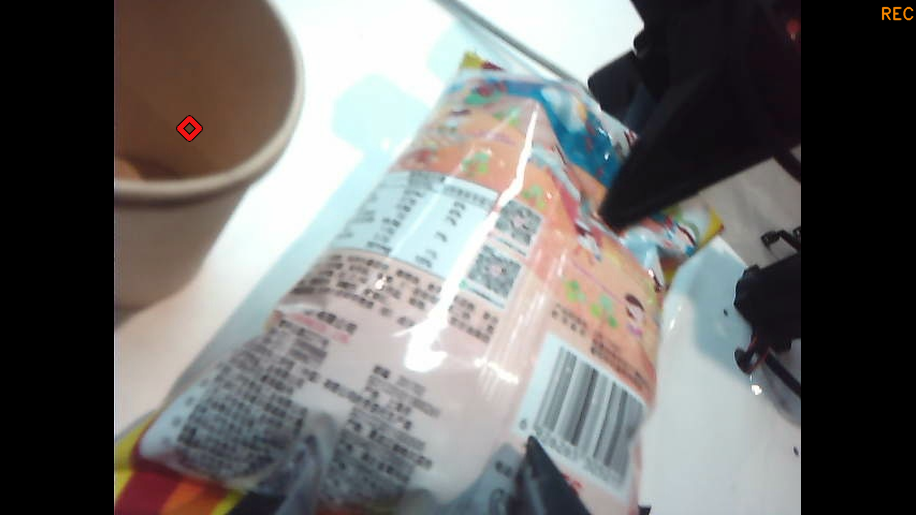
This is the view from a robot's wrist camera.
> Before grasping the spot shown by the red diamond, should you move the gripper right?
No
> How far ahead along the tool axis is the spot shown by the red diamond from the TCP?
About 97 mm
